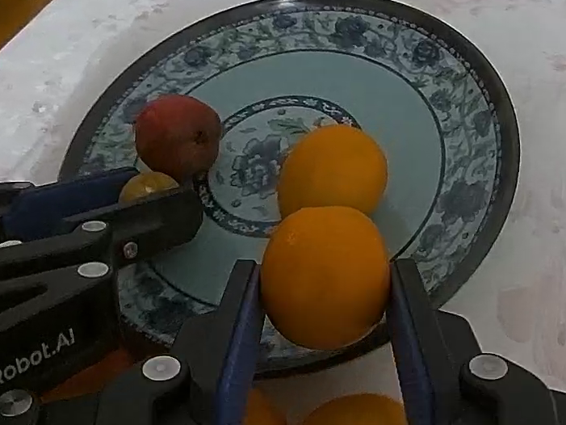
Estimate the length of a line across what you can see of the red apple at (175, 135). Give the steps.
Real span ~ 3.3 cm
Edges: (138, 116), (217, 156)
Apparent span = sqrt((217 - 138)**2 + (156 - 116)**2) = 89 px
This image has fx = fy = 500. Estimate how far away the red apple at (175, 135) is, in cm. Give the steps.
Depth = focal length * real span / apparent span = 500 * 3.3 / 89 = 18.5 cm
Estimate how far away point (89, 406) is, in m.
0.070
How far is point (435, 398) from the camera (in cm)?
7.1
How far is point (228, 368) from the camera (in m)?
0.078
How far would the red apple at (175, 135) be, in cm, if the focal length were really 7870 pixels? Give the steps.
Depth = focal length * real span / apparent span = 7870 * 3.3 / 89 = 291.8 cm
